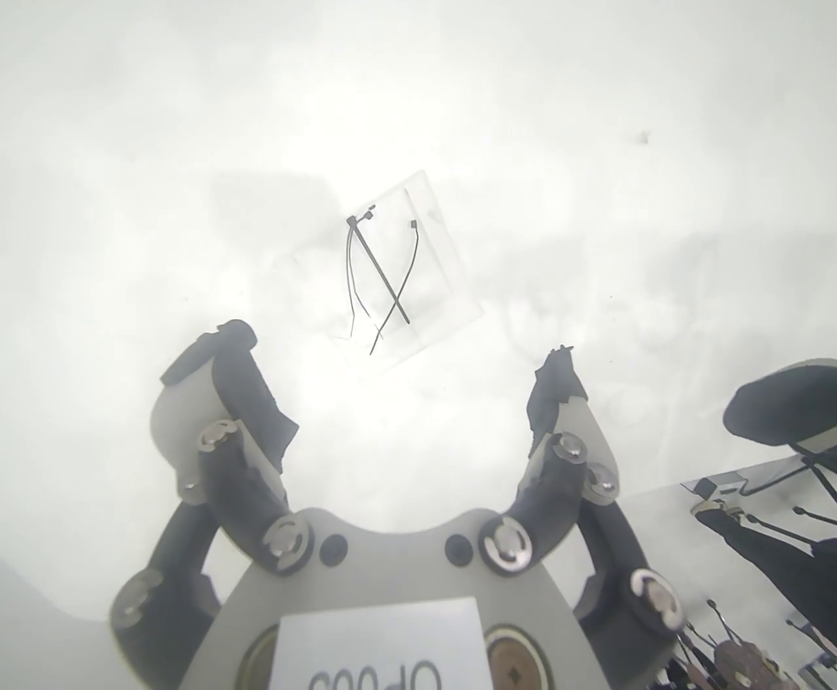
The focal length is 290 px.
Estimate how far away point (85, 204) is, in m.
0.162
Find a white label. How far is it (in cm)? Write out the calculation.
Position in the image: (428, 645)
Opposite edges: (276, 643), (484, 643)
Size in the image = 484 − 276 = 208 px
Actual size ≈ 3.2 cm
Depth = focal length × actual size / size in the image = 290 × 3.2 / 208 = 4.5 cm
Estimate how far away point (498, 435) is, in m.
0.303
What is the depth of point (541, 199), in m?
0.211
